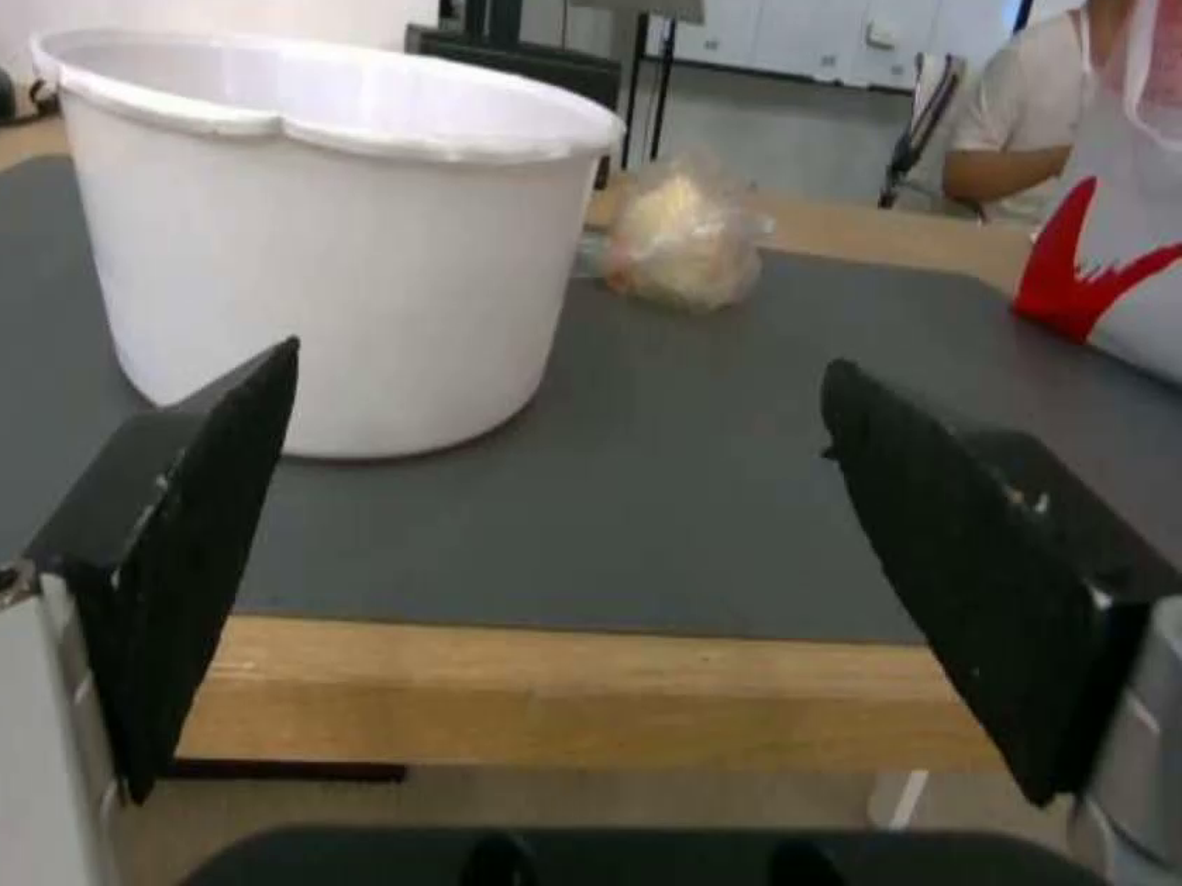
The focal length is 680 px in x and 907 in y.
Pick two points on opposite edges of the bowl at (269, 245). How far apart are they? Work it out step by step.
Physical size ≈ 17.0 cm
Edges: (88, 227), (569, 275)
Apparent size = √((569 − 88)² + (275 − 227)²) = 483 px
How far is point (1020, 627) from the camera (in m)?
0.08
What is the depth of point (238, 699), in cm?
18.4
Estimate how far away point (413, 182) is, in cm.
19.8
